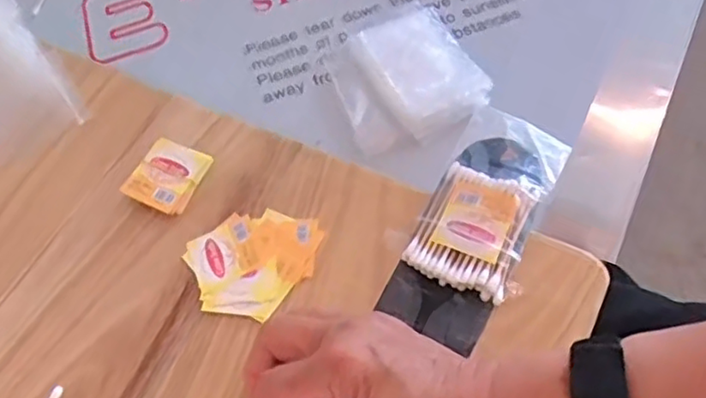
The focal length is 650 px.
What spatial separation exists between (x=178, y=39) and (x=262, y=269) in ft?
0.883

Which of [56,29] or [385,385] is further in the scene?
[56,29]

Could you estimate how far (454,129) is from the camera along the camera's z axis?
1.569 ft

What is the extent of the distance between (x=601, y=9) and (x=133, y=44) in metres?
0.410

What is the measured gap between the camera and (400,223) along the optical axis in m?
0.397

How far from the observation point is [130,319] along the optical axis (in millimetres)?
384

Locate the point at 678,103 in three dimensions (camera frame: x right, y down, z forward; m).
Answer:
(0.492, -0.145, 0.981)

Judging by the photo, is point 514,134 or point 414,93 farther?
point 414,93

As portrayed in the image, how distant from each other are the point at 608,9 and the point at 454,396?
412 mm

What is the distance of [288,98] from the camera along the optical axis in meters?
0.524

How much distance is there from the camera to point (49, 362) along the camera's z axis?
0.375 metres

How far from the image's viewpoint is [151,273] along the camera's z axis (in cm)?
39.9

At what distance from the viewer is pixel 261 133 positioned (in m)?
0.440

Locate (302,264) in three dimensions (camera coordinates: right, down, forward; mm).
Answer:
(-31, 40, 392)

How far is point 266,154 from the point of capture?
43.2cm

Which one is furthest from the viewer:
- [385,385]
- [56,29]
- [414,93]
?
[56,29]

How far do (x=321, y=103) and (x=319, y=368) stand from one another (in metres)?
0.267

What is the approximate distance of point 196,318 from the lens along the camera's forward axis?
380 millimetres

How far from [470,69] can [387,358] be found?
10.85 inches

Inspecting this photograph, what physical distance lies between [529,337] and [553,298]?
0.105 ft

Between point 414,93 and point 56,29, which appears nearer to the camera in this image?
point 414,93

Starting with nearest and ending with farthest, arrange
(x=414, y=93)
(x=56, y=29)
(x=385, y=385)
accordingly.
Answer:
(x=385, y=385) < (x=414, y=93) < (x=56, y=29)

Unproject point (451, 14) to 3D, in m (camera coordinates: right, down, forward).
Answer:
(0.084, -0.157, 0.552)
